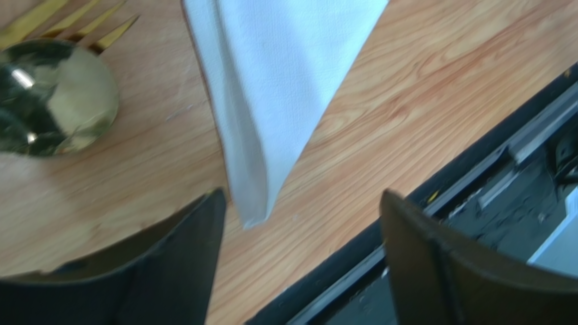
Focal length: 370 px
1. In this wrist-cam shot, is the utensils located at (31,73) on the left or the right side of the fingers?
left
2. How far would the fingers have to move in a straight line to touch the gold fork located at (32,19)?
0.117m
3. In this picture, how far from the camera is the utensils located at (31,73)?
0.114m
